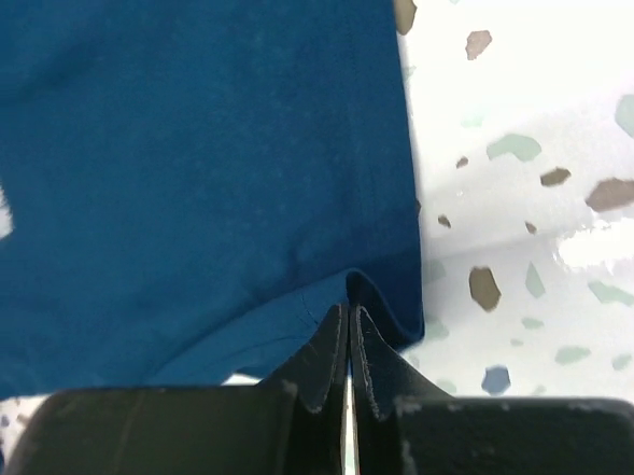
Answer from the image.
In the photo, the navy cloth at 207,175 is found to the left of the gripper.
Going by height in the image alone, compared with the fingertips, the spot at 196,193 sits higher.
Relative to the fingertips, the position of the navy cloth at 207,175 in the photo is higher.
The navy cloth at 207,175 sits 21.1 cm from the camera.
